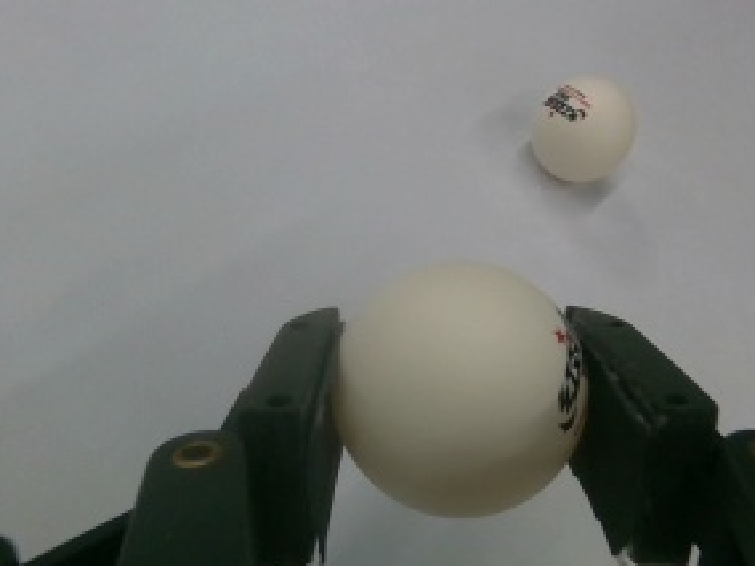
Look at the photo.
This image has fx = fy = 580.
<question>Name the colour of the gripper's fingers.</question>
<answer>The gripper's fingers are a dark, blackish green.</answer>
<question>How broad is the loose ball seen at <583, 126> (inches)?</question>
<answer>about 1.5 inches</answer>
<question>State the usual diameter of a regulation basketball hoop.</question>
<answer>About 46 cm (18 inches).</answer>
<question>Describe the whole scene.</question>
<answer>A dark gripper is holding a white ball with printed markings between its two fingers. Another similar white ball rests on a plain, pale surface farther away, towards the upper right. Nothing else is on the visible part of the surface.</answer>
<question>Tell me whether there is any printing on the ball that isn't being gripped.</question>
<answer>Yes, it has black and red printing on it.</answer>
